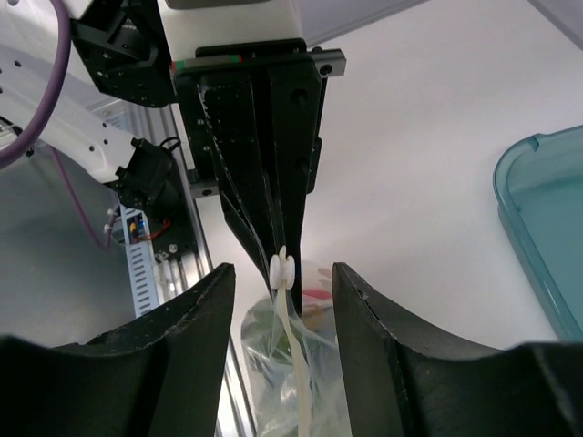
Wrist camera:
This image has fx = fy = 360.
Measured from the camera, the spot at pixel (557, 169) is 49.3cm away.
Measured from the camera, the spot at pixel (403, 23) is 69.0cm away.
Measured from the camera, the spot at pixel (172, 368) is 6.9cm away.
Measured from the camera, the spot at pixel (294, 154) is 16.8cm away.
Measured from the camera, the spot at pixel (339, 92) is 64.7cm away.
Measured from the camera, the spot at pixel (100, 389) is 4.9cm away.
